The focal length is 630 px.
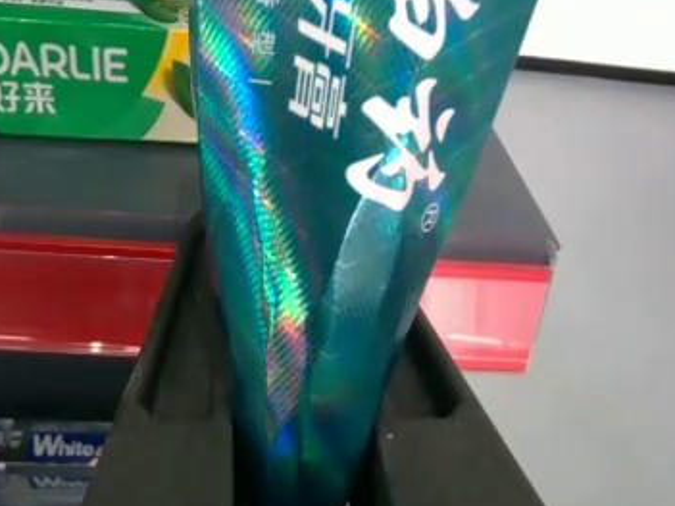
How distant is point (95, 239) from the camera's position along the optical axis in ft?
0.676

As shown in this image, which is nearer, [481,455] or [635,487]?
[481,455]

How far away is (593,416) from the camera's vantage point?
4.799ft

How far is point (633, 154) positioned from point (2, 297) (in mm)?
2155

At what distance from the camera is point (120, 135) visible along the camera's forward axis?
0.793 feet

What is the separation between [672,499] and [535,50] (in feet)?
5.259

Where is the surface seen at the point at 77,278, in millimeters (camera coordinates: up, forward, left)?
(-9, 206, 89)

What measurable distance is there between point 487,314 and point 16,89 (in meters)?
0.197

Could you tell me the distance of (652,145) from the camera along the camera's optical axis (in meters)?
2.137

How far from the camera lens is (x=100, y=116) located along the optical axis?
0.774 ft

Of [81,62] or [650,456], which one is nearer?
[81,62]

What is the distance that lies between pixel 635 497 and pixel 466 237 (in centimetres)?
133.7

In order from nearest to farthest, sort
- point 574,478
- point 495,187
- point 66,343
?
point 66,343, point 495,187, point 574,478

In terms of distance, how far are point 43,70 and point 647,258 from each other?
1830 millimetres

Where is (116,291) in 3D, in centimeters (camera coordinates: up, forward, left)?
(-1.3, 21.0, 7.7)

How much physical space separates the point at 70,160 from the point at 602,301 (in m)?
1.642

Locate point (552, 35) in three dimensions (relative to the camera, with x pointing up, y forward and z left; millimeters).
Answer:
(785, 2406, -759)

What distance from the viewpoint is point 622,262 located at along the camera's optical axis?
177.9 cm

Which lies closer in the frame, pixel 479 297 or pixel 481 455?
pixel 481 455

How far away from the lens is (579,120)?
84.87 inches

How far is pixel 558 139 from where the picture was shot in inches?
81.50

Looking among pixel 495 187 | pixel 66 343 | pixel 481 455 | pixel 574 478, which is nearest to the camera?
pixel 481 455

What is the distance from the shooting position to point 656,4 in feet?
7.591
